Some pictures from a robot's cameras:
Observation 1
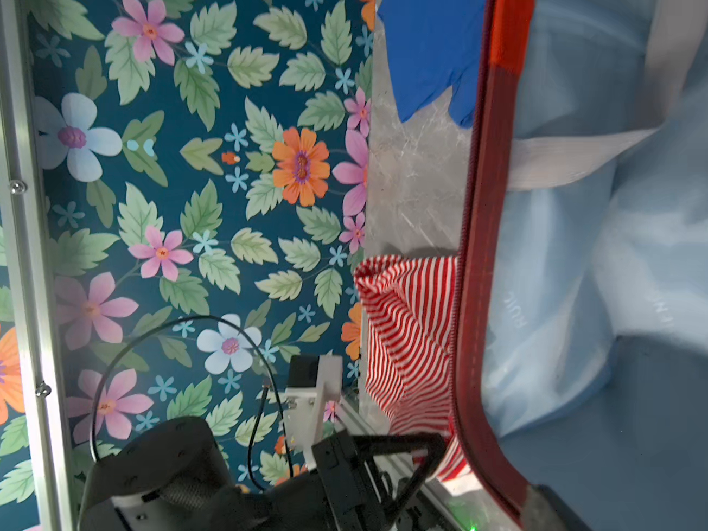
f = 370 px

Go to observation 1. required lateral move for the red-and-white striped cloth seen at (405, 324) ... right
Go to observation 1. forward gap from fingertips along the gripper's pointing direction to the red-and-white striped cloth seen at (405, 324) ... 12 inches
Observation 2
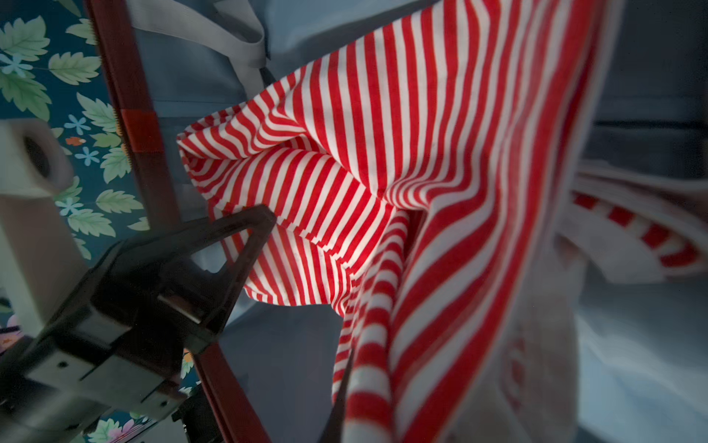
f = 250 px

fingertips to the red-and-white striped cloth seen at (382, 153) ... 3 inches
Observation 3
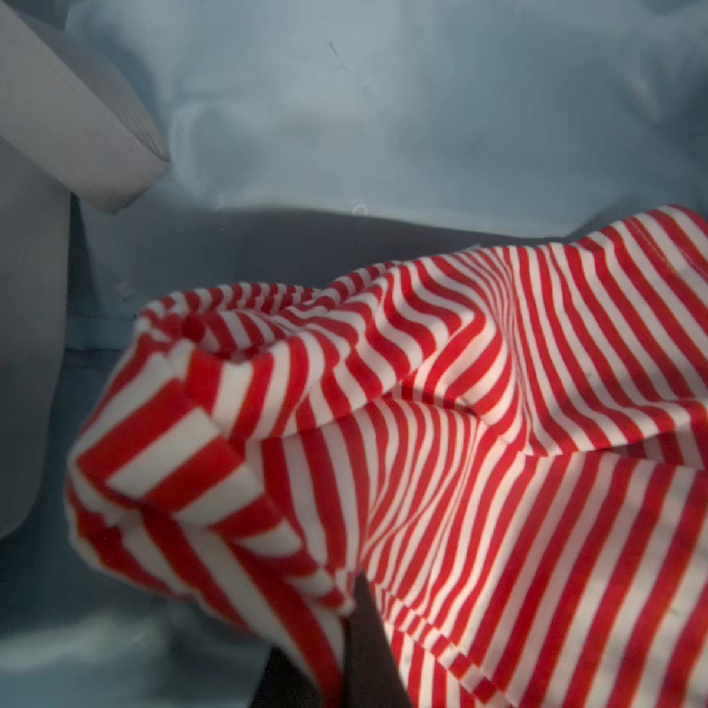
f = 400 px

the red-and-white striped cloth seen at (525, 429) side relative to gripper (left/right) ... right
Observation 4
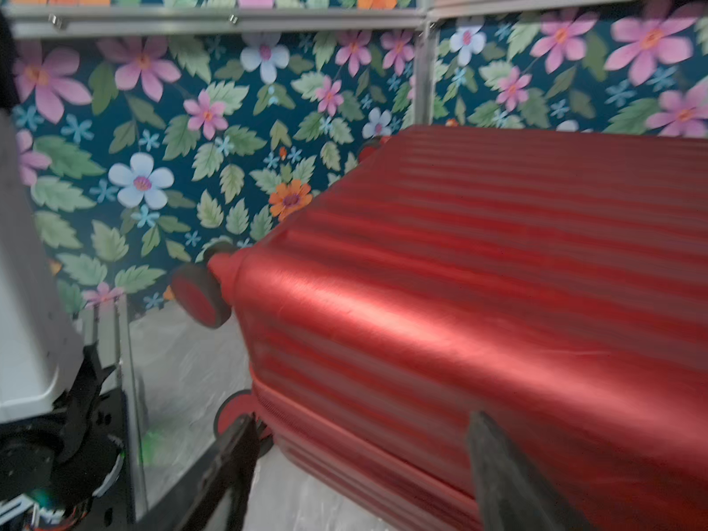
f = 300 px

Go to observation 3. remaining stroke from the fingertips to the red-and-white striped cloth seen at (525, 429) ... 2 inches
